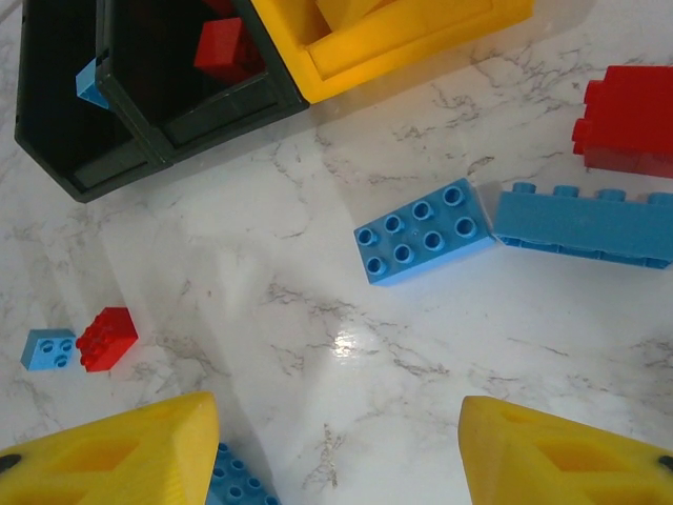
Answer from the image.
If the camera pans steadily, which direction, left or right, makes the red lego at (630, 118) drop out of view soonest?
Left
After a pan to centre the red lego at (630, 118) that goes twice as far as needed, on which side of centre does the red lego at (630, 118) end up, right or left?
Left
